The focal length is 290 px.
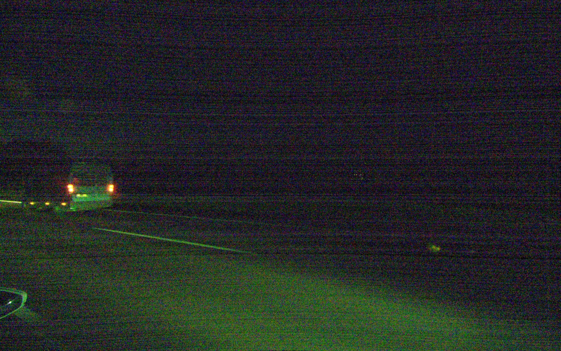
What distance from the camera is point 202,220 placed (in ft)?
38.9

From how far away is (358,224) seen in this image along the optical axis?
10.6 meters

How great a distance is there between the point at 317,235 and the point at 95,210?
38.0 ft

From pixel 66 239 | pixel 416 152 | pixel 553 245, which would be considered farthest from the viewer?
pixel 416 152

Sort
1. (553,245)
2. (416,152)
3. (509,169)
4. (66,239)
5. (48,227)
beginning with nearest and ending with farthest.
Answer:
(553,245) < (66,239) < (48,227) < (416,152) < (509,169)

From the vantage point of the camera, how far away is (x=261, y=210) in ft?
49.7

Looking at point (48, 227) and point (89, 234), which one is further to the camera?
point (48, 227)

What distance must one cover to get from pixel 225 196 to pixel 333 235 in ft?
32.1

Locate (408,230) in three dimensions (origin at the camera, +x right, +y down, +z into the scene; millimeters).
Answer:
(4162, 1547, 9326)

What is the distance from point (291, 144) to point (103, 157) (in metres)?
29.2

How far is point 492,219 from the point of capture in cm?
1039

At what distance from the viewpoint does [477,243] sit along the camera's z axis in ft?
24.0

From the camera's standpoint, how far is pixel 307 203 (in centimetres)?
1394

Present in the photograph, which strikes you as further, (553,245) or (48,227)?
(48,227)

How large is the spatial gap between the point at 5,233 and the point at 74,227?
169 centimetres

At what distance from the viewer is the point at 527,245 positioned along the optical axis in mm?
7066

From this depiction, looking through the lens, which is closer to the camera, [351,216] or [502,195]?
[351,216]

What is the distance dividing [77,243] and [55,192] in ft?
29.8

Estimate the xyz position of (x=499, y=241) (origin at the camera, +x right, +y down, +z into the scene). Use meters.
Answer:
(5.65, 1.51, 7.41)

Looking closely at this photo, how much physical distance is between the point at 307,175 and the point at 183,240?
35598 mm

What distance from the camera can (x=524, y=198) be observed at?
19371mm

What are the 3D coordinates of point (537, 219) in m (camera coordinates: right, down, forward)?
(8.55, 1.25, 9.55)

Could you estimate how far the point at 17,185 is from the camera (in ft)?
139
